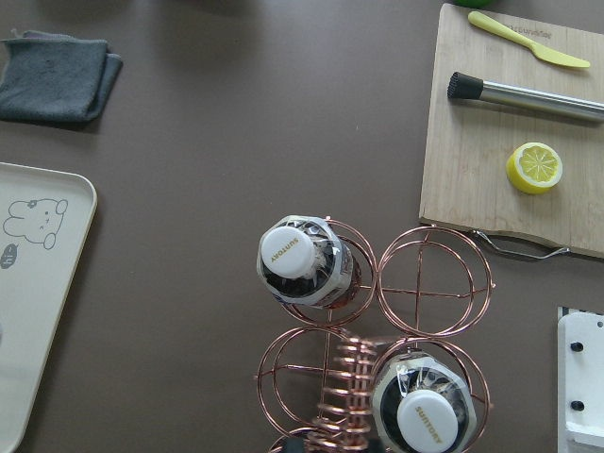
From the camera's viewpoint, the farther of the surface at (535,45) and the surface at (146,178) is the surface at (535,45).
Judging by eye, the surface at (310,193) is 52.2 centimeters from the camera.
The surface at (454,268) has a depth from the camera of 50.2 centimeters.
